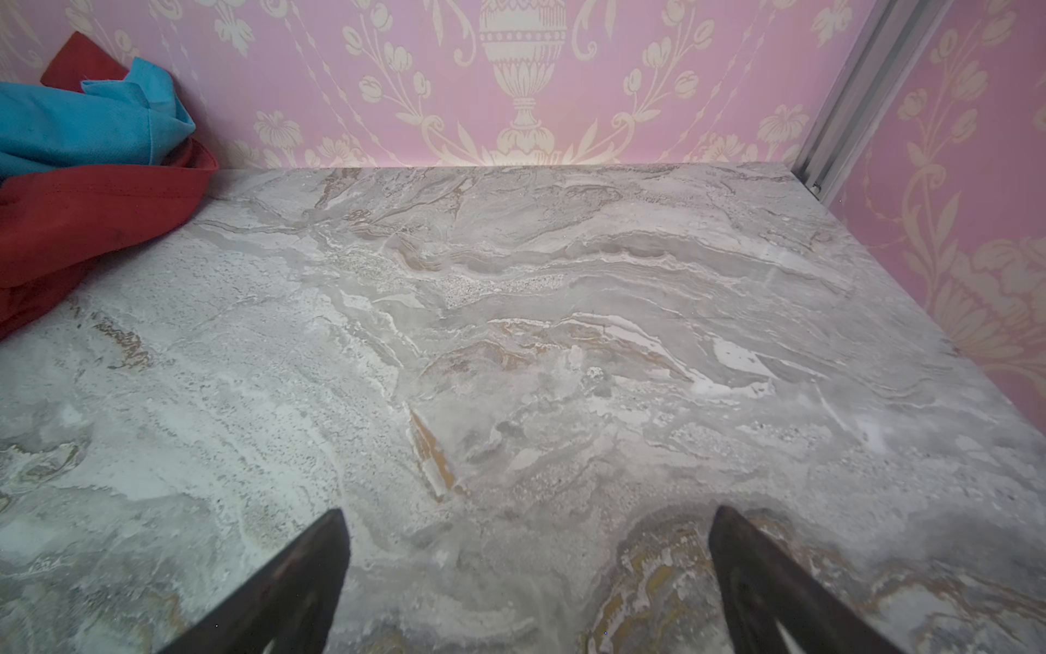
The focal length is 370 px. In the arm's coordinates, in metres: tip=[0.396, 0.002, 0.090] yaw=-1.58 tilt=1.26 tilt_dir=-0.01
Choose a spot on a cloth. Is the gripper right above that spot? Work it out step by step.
Cloth: at (107, 219)
Going straight down, the gripper lands at: (526, 598)
Offset right in the image ≈ -0.310 m
Offset up in the image ≈ 0.217 m
Image right, in the arm's axes = (cos(yaw), sin(yaw)) = (cos(-1.58), sin(-1.58)) = (-0.009, -1.000)
Image up, in the arm's axes = (-sin(yaw), cos(yaw)) = (1.000, -0.009)
Move = offset right · image right + offset up · image up = -0.310 · (-0.009, -1.000) + 0.217 · (1.000, -0.009) = (0.220, 0.308) m
Target = tip + move = (0.396, 0.002) + (0.220, 0.308) = (0.616, 0.310) m
Distance to move = √(0.220² + 0.308²) = 0.379 m
Lined up (within 0.02 m)? 0.379 ≥ 0.02, so no
